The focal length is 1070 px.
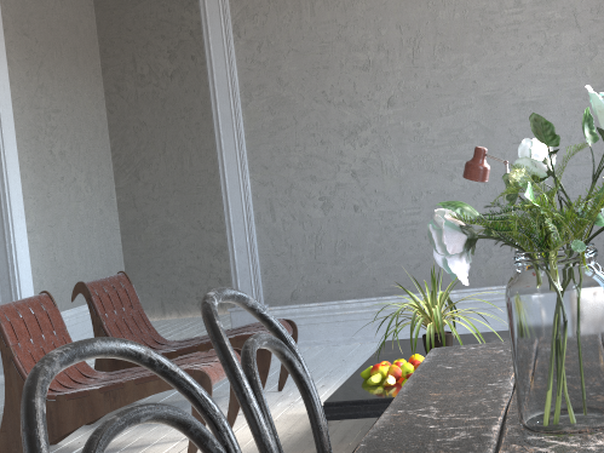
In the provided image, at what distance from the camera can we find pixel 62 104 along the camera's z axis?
29.7 feet

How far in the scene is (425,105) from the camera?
678 centimetres

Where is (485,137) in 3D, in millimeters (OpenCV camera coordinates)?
(1159, -561, 6693)

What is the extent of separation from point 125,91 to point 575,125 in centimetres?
467

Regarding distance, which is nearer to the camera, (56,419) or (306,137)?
(56,419)

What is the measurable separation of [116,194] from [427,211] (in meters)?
3.96

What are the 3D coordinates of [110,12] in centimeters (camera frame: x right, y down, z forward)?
(-174, -195, 978)

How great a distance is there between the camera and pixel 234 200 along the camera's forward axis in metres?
7.11

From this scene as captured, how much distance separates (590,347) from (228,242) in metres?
5.96

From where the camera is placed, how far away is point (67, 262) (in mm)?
8870

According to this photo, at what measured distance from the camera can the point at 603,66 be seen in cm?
648

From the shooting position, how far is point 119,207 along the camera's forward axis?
989 cm

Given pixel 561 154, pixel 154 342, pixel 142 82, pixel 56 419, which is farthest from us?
pixel 142 82

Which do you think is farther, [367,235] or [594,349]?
[367,235]

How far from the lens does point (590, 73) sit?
6.51 m

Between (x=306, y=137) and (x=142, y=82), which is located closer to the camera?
(x=306, y=137)

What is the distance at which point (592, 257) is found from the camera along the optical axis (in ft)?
4.18

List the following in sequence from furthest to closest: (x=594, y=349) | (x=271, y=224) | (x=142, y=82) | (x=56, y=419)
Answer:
(x=142, y=82)
(x=271, y=224)
(x=56, y=419)
(x=594, y=349)

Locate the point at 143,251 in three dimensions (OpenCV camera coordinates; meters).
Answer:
(-1.44, 0.22, 9.85)

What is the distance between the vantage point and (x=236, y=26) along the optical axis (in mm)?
7055

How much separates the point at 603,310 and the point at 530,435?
177mm

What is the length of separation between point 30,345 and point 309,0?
3.21m

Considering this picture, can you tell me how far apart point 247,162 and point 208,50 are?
2.59ft
